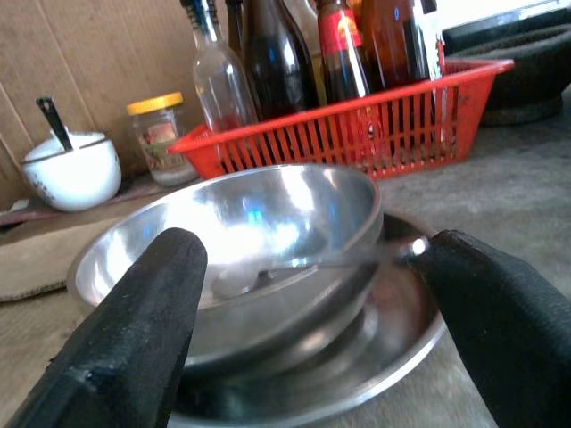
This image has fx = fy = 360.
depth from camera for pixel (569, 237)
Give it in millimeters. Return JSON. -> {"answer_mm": 201}
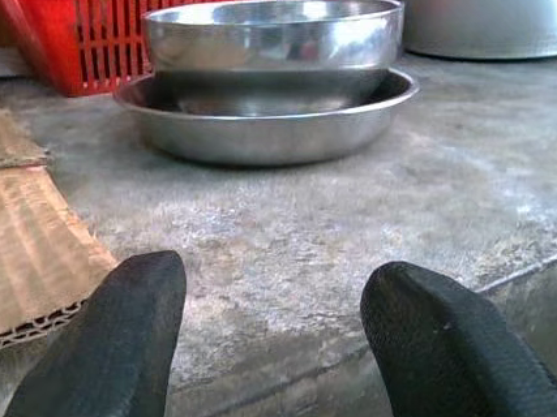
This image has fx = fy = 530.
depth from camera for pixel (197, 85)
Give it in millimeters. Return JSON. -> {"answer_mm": 265}
